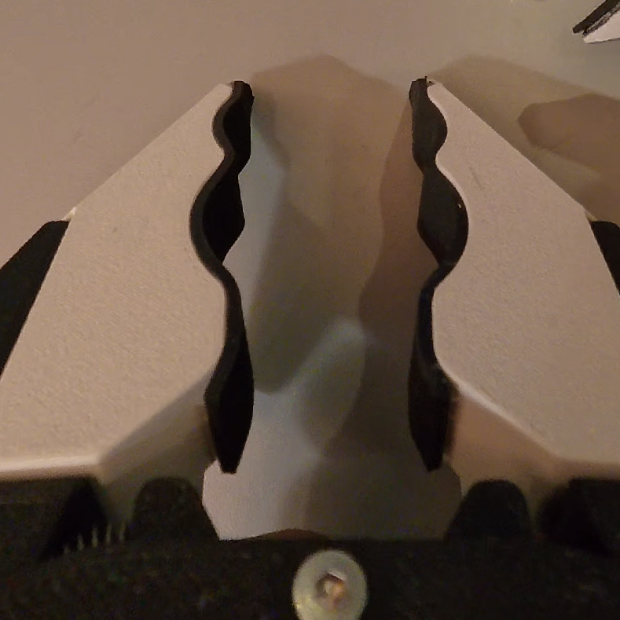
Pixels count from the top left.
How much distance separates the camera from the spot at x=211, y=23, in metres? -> approx. 0.149 metres
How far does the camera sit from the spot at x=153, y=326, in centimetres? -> approx. 8.1 centimetres
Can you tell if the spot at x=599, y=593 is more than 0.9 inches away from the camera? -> yes
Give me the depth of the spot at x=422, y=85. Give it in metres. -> approx. 0.129 metres
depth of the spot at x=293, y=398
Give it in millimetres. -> approx. 149 millimetres
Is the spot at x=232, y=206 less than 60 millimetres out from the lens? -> no
